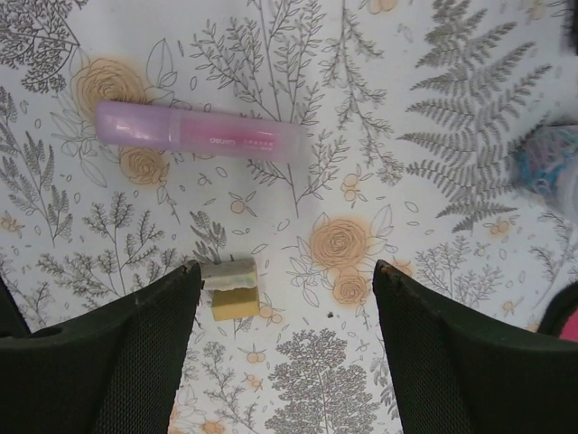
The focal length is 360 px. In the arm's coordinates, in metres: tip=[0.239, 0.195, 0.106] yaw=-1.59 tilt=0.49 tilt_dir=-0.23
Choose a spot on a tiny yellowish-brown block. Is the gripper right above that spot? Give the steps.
Tiny yellowish-brown block: pixel (237, 303)
Going straight down, the gripper lands at: (272, 195)
Gap right in the picture ≈ -0.027 m
Gap up in the picture ≈ -0.072 m
Picture right, in the arm's axes = (cos(yaw), sin(yaw)) = (cos(-1.59), sin(-1.59)) = (-0.019, -1.000)
Picture up, in the arm's axes = (-sin(yaw), cos(yaw)) = (1.000, -0.019)
Move = gap right * picture right + gap up * picture up = -0.027 * (-0.019, -1.000) + (-0.072) * (1.000, -0.019) = (-0.071, 0.028) m
Goal = tip + move = (0.239, 0.195) + (-0.071, 0.028) = (0.168, 0.223) m
Distance to move = sqrt((-0.071)^2 + 0.028^2) = 0.076 m
Lined up (within 0.02 m)? 0.076 >= 0.02, so no
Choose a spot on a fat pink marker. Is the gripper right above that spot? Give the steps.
Fat pink marker: pixel (123, 124)
Going straight down, the gripper lands at: (272, 195)
Gap right in the picture ≈ -0.082 m
Gap up in the picture ≈ 0.050 m
Picture right, in the arm's axes = (cos(yaw), sin(yaw)) = (cos(-1.59), sin(-1.59)) = (-0.019, -1.000)
Picture up, in the arm's axes = (-sin(yaw), cos(yaw)) = (1.000, -0.019)
Move = gap right * picture right + gap up * picture up = -0.082 * (-0.019, -1.000) + 0.050 * (1.000, -0.019) = (0.052, 0.081) m
Goal = tip + move = (0.239, 0.195) + (0.052, 0.081) = (0.291, 0.276) m
Distance to move = sqrt(0.052^2 + 0.081^2) = 0.096 m
Lined up (within 0.02 m)? 0.096 >= 0.02, so no
